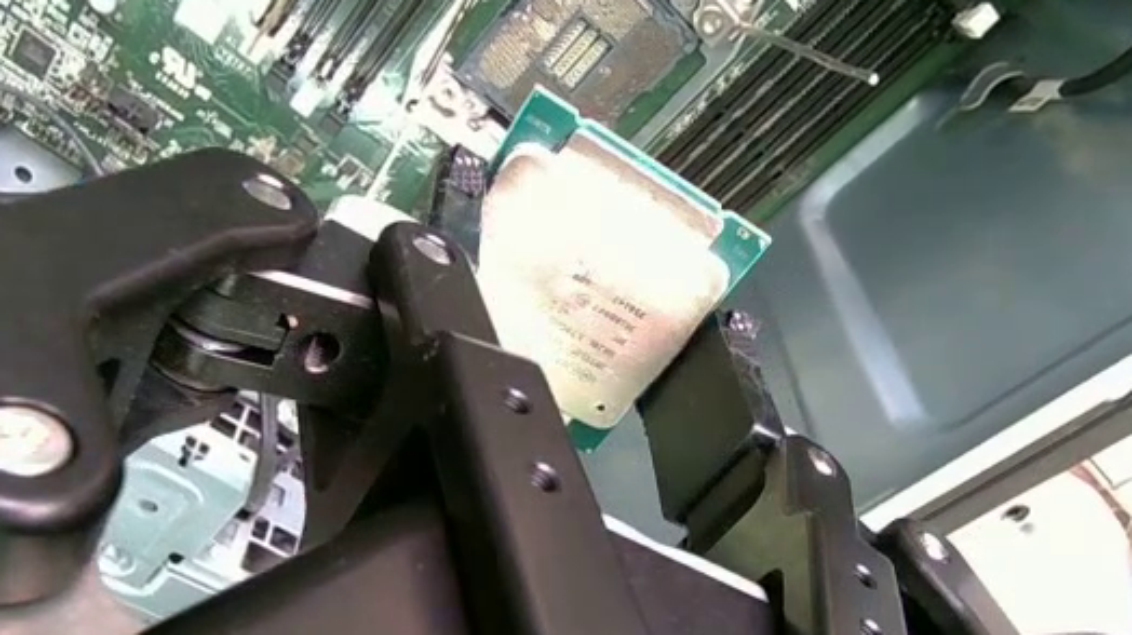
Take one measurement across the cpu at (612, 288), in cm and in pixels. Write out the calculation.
True size ≈ 4.5 cm
Edge pixels: (488, 185), (682, 347)
Apparent size = sqrt((682 - 488)^2 + (347 - 185)^2) = 253 px
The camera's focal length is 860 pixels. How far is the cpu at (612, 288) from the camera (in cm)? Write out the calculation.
Distance = focal length * true size / apparent size = 860 * 4.5 / 253 = 15.3 cm
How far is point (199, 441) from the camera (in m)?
0.279
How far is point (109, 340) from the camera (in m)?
0.084
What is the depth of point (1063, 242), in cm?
20.8
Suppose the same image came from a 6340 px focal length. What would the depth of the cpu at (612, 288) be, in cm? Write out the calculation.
Distance = focal length * true size / apparent size = 6340 * 4.5 / 253 = 112.8 cm
